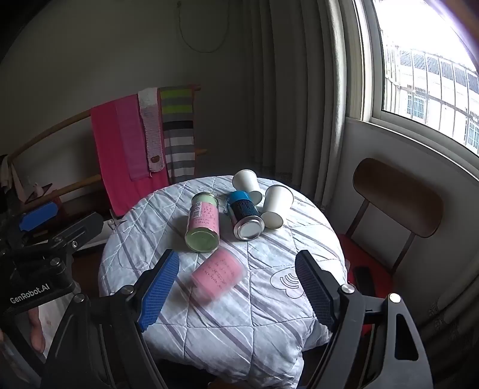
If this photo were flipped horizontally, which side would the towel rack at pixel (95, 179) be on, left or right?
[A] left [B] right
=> [B] right
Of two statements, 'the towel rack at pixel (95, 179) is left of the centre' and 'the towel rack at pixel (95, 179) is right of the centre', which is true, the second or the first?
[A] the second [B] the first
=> [B] the first
